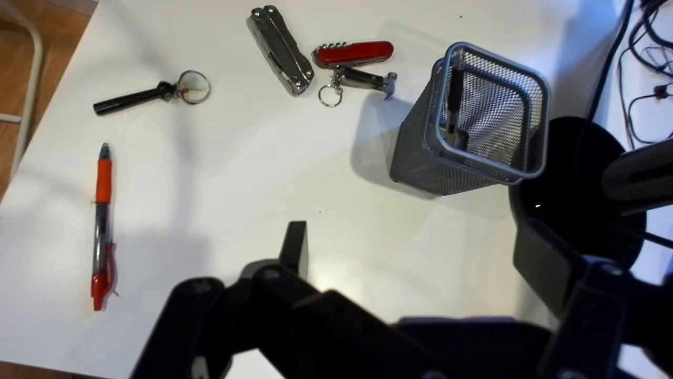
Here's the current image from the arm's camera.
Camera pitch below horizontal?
approximately 72 degrees
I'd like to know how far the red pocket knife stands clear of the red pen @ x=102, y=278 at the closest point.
approximately 21.9cm
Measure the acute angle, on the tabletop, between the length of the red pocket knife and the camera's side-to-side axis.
approximately 16 degrees
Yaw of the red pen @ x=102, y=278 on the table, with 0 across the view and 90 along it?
approximately 84 degrees
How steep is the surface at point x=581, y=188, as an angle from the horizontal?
approximately 7 degrees
